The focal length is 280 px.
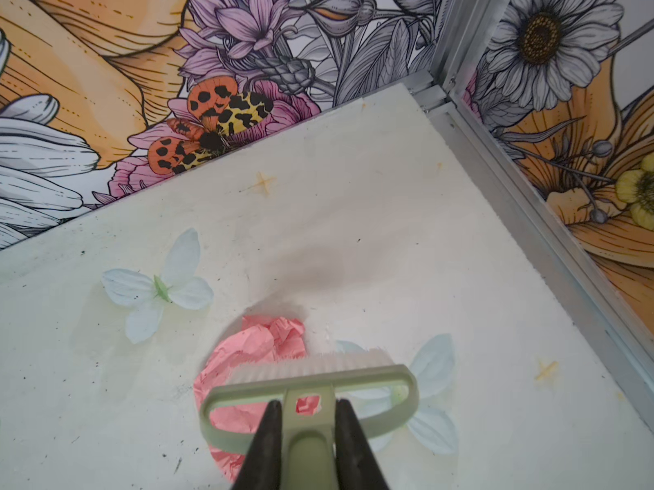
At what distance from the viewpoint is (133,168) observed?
11.67 inches

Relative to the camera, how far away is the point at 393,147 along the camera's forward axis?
12.50 inches

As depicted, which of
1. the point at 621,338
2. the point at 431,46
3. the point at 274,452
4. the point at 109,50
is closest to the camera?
the point at 274,452

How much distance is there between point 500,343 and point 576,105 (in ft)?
0.74

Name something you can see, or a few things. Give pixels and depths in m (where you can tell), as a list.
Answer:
- pale green brush (307, 378)
- crumpled pink paper scrap (254, 356)
- counter (348, 213): 0.289 m

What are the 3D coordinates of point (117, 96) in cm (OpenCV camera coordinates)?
(-18.3, -12.1, 23.3)

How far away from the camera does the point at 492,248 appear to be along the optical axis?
27.5cm

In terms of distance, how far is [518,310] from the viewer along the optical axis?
0.834 ft

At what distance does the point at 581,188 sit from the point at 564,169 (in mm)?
25

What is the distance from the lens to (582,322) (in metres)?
0.26

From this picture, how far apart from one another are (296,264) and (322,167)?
0.11 m

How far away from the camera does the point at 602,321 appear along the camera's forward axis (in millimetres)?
268

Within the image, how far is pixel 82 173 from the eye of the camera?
0.27 m

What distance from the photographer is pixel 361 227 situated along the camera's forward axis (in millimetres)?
283

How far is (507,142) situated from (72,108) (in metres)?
0.46

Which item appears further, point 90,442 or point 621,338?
point 621,338

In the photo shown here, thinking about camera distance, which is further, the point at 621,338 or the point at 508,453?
the point at 621,338

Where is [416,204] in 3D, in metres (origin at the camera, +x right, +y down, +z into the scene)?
(0.091, -0.038, 0.292)
